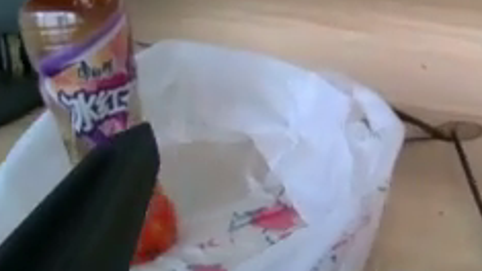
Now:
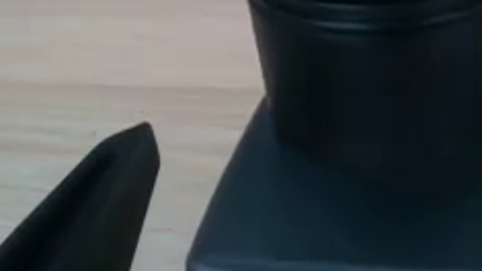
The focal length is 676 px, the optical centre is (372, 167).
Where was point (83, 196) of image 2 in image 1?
on the gripper
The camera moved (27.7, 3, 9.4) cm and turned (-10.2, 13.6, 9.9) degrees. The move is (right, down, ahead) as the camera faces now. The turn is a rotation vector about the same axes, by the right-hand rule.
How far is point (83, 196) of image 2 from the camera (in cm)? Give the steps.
Match in image 1: it moves with the camera, so can't triangulate
Depth ≈ 10.0 cm
